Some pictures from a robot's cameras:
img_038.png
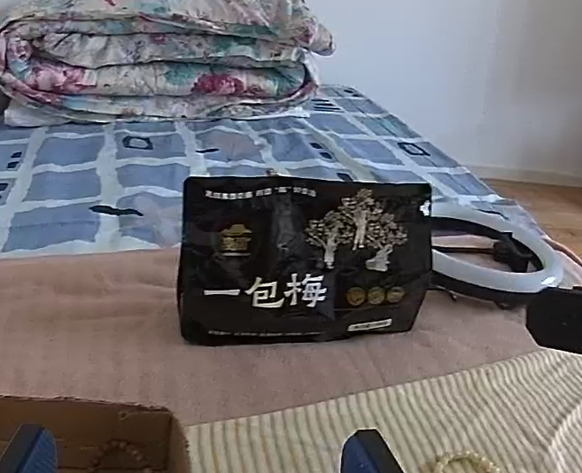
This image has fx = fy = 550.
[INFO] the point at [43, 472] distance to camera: 9.9 centimeters
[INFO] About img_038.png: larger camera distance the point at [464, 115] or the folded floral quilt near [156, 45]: the point at [464, 115]
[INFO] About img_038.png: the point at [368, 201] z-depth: 49.5 centimeters
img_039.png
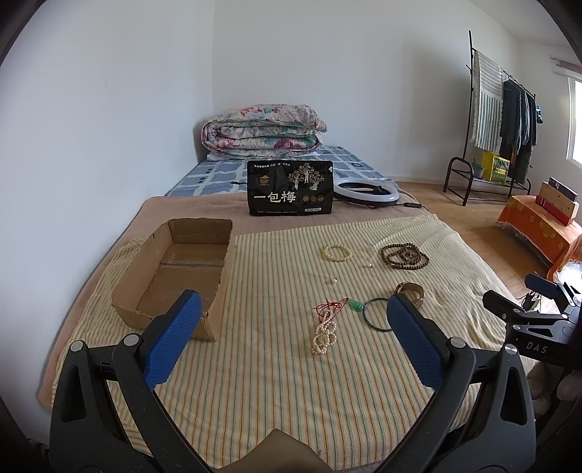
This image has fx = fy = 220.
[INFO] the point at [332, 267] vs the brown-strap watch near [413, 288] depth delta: 6.8 centimeters
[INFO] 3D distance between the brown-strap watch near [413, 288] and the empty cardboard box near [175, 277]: 45.4 centimeters
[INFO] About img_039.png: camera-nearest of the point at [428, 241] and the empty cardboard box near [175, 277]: the empty cardboard box near [175, 277]
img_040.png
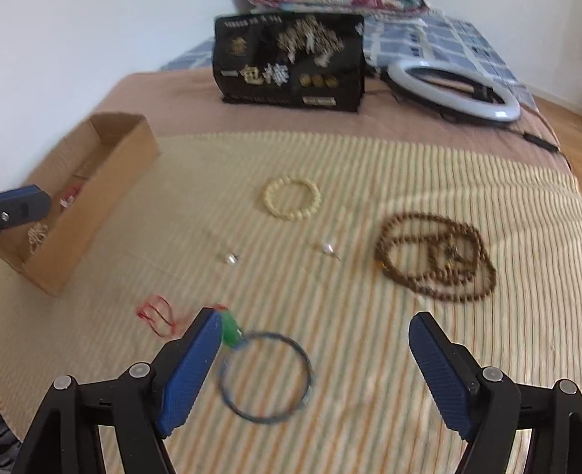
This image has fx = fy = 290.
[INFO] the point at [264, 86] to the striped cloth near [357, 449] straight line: 45.9 centimeters
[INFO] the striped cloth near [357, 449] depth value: 16.1 centimeters
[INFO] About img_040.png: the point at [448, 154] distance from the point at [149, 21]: 85.0 centimeters
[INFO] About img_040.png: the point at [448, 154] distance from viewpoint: 31.8 centimeters
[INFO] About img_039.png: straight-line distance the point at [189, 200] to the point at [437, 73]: 236.1 centimeters
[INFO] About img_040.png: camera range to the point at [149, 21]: 60.2 centimeters
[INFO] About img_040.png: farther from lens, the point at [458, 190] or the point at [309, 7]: the point at [309, 7]
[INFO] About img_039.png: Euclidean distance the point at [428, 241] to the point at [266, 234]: 41.5 centimeters
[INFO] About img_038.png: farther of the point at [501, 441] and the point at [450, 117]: the point at [450, 117]
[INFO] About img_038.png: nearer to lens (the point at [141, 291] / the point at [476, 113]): the point at [141, 291]
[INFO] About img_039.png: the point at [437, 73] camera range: 142.3 centimeters
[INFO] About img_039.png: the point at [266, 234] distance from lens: 53.7 centimeters
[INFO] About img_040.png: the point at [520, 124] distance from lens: 36.1 centimeters
